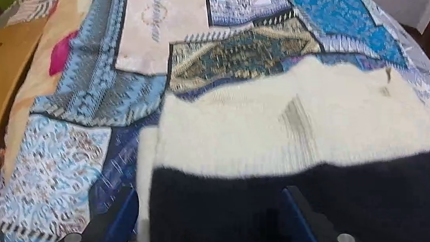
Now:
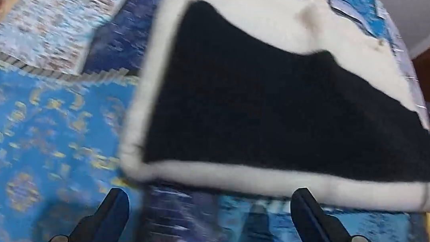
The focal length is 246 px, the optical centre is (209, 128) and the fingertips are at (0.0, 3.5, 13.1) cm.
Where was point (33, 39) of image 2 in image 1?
[39, 208]
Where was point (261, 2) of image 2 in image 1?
[237, 116]
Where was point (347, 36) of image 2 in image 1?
[344, 107]
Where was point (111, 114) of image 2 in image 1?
out of view
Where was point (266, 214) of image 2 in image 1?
out of view
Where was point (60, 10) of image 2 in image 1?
[53, 171]
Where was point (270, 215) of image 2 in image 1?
out of view
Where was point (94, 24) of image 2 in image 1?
[88, 178]
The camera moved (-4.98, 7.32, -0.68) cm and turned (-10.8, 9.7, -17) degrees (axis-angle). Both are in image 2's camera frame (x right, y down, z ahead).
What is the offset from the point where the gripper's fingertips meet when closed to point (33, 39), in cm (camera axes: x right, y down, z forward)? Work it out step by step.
In image 1: (39, 208)
Lens distortion: too large to triangulate
Estimated depth ≈ 18.0 cm
Right of the camera ≈ -16.8 cm
Down from the camera ≈ -8.5 cm
Offset = (right, down, depth) - fingertips = (-16.8, -8.5, 18.0) - (0.0, 3.5, 13.1) = (-16.8, -12.0, 4.9) cm
If I closed now, would that point be between the fingertips? no
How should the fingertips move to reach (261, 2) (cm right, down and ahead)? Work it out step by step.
In image 1: (237, 116)
Lens distortion: too large to triangulate
Estimated depth ≈ 21.3 cm
Right of the camera ≈ 5.1 cm
Down from the camera ≈ -12.1 cm
Offset = (right, down, depth) - fingertips = (5.1, -12.1, 21.3) - (0.0, 3.5, 13.1) = (5.1, -15.6, 8.2) cm
If I closed now, would that point be between the fingertips? no
